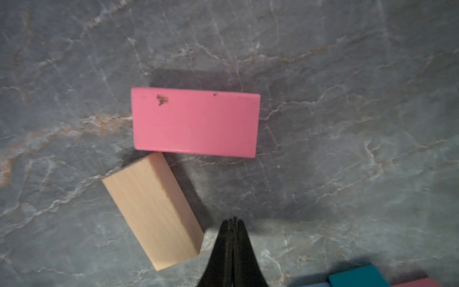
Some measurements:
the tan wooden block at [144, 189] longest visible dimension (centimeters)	5.8
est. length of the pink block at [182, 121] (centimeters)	6.0
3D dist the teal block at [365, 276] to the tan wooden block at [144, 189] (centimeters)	14.0
